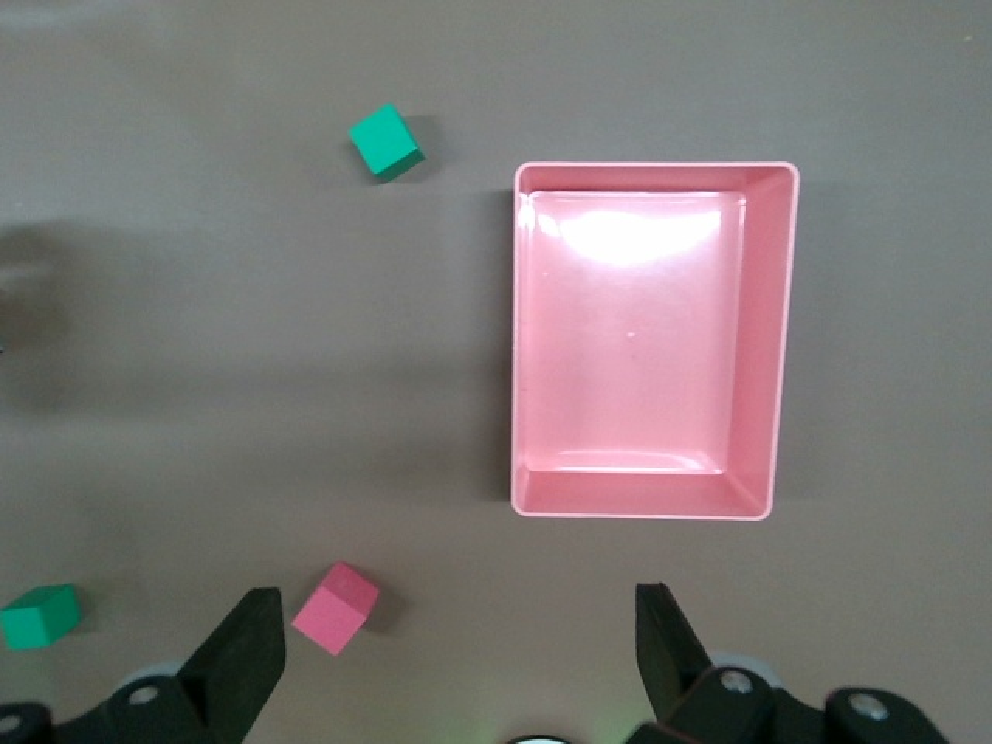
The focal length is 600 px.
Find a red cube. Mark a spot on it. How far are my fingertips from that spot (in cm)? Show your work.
Where the fingertips would meet: pixel (459, 592), depth ≈ 16.4 cm
Red cube: pixel (337, 606), depth ≈ 64.0 cm
Ahead = object depth - fingertip depth = 64.0 - 16.4 = 47.6 cm
Right of the fingertips ≈ -16.3 cm
Down from the fingertips ≈ 18.9 cm
Total distance = sqrt(ahead^2 + right^2 + down^2) = sqrt(47.6^2 + (-16.3)^2 + 18.9^2) = 53.7 cm
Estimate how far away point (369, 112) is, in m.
0.607
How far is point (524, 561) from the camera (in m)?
0.683
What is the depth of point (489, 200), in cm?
61.6
